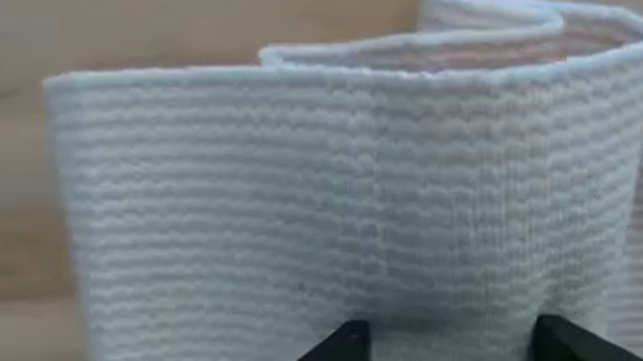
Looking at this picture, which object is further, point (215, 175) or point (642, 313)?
point (642, 313)

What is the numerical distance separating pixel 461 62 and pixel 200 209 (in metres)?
0.06

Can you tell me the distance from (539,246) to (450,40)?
0.04 metres

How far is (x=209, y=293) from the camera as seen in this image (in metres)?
0.12

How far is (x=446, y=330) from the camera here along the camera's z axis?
109 millimetres

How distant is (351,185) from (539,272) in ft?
0.12

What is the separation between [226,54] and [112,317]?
0.06 metres

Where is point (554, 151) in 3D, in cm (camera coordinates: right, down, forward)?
(4.0, -0.5, 9.9)

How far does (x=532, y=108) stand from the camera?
0.10 metres

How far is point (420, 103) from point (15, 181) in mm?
96

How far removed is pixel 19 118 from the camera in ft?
0.46

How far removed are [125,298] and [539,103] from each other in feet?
0.28

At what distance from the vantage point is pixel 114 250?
4.67 inches

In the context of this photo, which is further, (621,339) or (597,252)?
(621,339)

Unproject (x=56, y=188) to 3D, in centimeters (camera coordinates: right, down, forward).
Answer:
(-5.9, 0.2, 14.3)

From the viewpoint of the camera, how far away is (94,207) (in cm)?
11.7

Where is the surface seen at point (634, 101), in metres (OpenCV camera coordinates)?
(0.056, -0.014, 0.104)

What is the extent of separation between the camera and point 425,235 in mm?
103

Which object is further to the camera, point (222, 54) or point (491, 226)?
point (222, 54)

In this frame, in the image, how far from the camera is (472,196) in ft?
0.33

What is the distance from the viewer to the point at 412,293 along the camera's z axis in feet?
0.35
